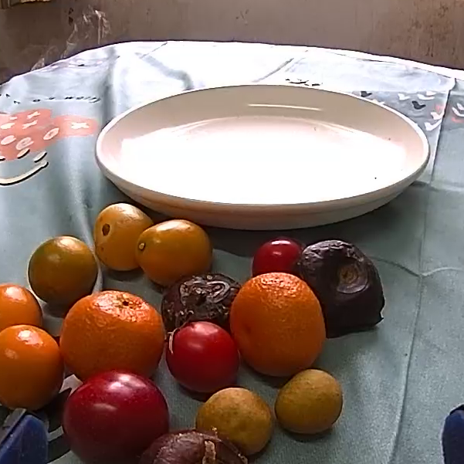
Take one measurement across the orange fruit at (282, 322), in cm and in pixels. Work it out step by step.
True size ≈ 3.9 cm
Edges: (232, 333), (322, 315)
Size in the image = √((322 - 232)² + (333 - 315)²) = 92 px
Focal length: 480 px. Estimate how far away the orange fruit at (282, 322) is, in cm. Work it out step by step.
Depth = focal length × true size / size in the image = 480 × 3.9 / 92 = 20.3 cm
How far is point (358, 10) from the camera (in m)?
1.024
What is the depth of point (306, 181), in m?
0.340
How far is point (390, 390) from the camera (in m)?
0.196
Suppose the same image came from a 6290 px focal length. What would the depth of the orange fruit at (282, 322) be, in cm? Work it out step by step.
Depth = focal length × true size / size in the image = 6290 × 3.9 / 92 = 266.6 cm
